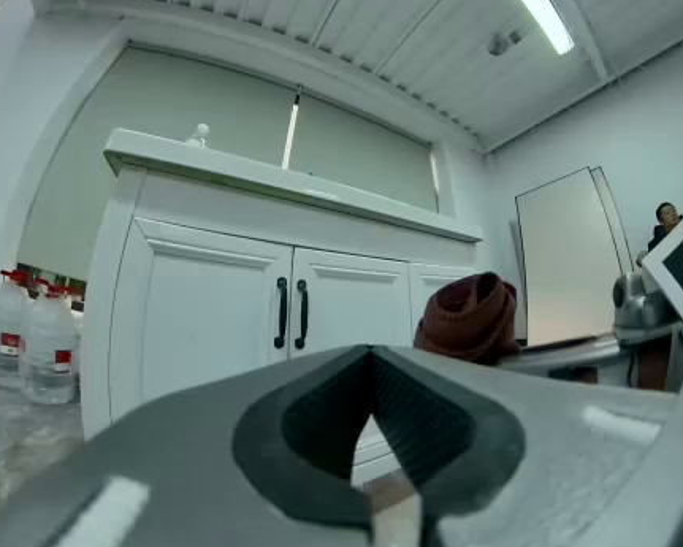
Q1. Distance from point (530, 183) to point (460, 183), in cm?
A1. ~97 cm

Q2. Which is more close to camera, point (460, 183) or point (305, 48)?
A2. point (305, 48)

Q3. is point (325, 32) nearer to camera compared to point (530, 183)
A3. yes

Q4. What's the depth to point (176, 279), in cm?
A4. ~36 cm

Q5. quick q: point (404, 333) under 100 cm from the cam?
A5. yes

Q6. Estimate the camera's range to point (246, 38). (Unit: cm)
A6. ~140 cm

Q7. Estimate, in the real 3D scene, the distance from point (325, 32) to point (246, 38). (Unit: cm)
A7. ~73 cm

